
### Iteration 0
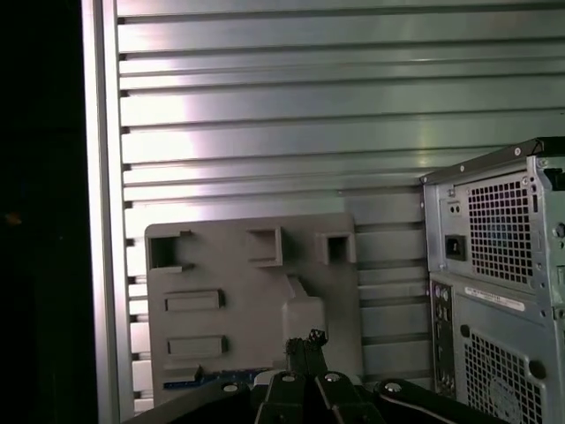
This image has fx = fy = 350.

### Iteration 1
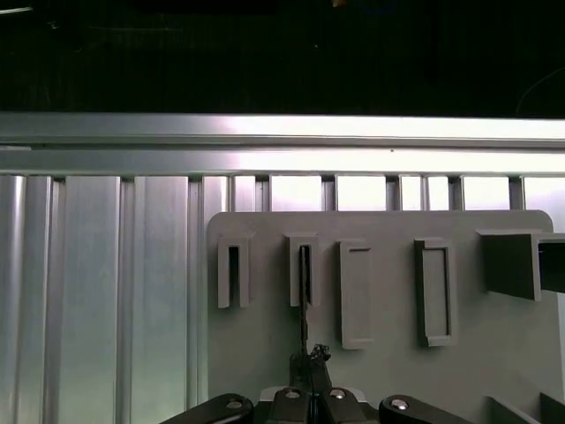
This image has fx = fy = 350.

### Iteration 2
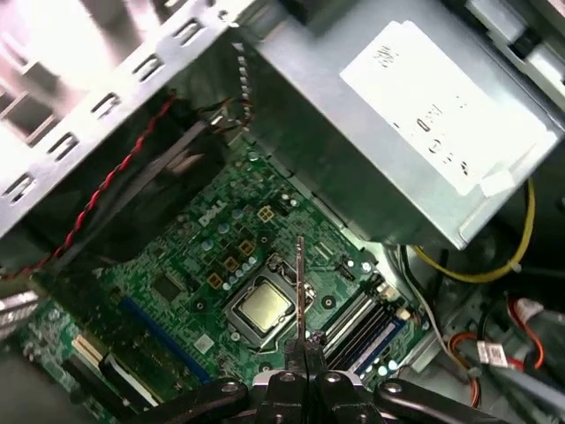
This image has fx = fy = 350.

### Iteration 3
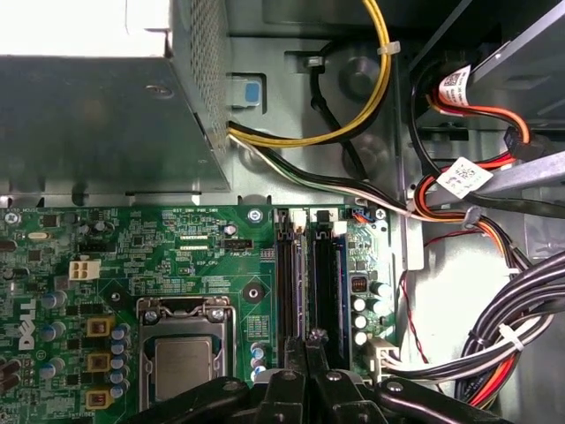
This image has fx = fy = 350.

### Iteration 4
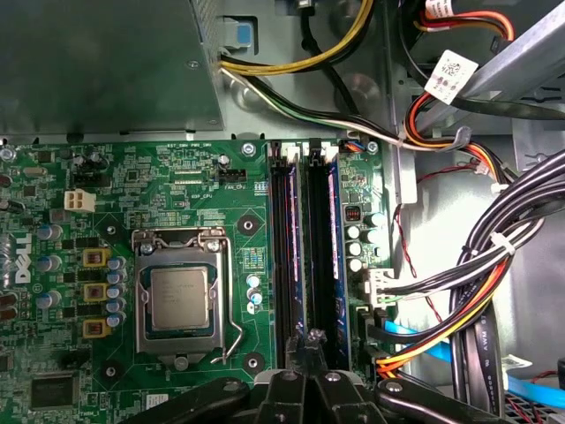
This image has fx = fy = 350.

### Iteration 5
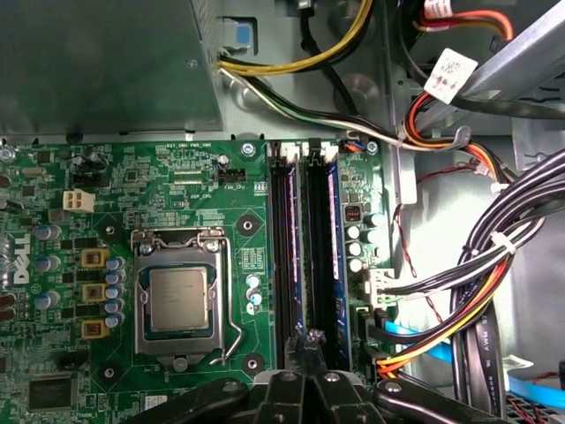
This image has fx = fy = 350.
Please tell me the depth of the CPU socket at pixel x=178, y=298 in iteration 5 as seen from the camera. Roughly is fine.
about 184 mm
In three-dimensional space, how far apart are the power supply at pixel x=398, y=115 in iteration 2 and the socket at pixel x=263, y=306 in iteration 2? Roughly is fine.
about 186 mm
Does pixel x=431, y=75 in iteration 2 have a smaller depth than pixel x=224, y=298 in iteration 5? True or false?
true
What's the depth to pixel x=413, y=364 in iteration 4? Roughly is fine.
about 214 mm
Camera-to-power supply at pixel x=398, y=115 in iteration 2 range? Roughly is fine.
about 157 mm
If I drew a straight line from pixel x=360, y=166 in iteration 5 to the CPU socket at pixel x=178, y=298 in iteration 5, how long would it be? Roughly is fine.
about 126 mm
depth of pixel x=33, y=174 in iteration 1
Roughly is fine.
about 200 mm
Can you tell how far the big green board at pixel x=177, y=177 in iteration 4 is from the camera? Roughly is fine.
about 198 mm
